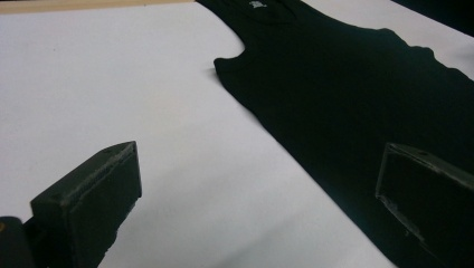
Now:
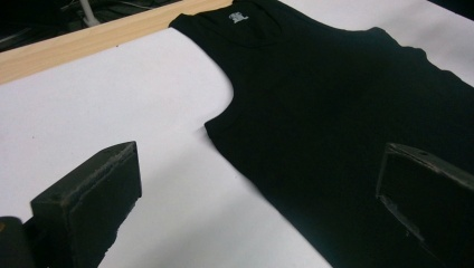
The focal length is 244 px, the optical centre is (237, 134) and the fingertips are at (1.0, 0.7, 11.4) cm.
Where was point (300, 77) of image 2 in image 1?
[309, 49]
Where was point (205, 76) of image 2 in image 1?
[220, 35]
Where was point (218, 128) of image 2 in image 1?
[227, 68]
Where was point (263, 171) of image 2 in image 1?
[264, 107]
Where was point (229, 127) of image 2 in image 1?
[237, 70]
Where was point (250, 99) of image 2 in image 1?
[260, 56]
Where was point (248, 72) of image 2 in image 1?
[261, 38]
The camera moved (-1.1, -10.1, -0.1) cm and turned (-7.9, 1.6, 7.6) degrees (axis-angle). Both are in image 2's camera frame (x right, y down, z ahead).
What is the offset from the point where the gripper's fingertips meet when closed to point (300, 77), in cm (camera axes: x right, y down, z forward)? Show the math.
Match in image 1: (309, 49)
Lens distortion: small
With the camera's turn undone = (309, 49) rotated by (7.9, -1.6, -7.6) degrees = (291, 1)
Parallax in y = 1 - 77 = -76 px
Pixels from centre = 1 - 134 = -133 px
Depth = (focal length * move down - pixels from centre * move ahead) / parallax = (244 * (-10.1) - (-133) * (-0.1)) / (-76) = (-2464.4 - 13.3) / (-76) = -2477.7 / (-76) = 32.6 cm
Right of the camera = (x - centre x) * depth / focal length = (300 - 237) * 32.6 / 244 = 8.4 cm
Down from the camera = (y - centre y) * depth / focal length = (77 - 134) * 32.6 / 244 = -7.6 cm
Offset = (right, down, depth) - fingertips = (8.4, -7.6, 32.6) - (1.0, 0.7, 11.4) = (7.4, -8.3, 21.2) cm
Is that point where the fingertips would close? no
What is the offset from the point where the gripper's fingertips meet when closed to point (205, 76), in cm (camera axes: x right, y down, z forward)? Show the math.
Match in image 1: (220, 35)
Lens distortion: small
With the camera's turn undone = (220, 35) rotated by (7.9, -1.6, -7.6) degrees = (195, -3)
Parallax in y = -3 - 76 = -79 px
Pixels from centre = -3 - 134 = -137 px
Depth = (focal length * move down - pixels from centre * move ahead) / parallax = (244 * (-10.1) - (-137) * (-0.1)) / (-79) = (-2464.4 - 13.7) / (-79) = -2478.1 / (-79) = 31.4 cm
Right of the camera = (x - centre x) * depth / focal length = (205 - 237) * 31.4 / 244 = -4.1 cm
Down from the camera = (y - centre y) * depth / focal length = (76 - 134) * 31.4 / 244 = -7.5 cm
Offset = (right, down, depth) - fingertips = (-4.1, -7.5, 31.4) - (1.0, 0.7, 11.4) = (-5.1, -8.2, 20.0) cm
Is that point where the fingertips would close? no
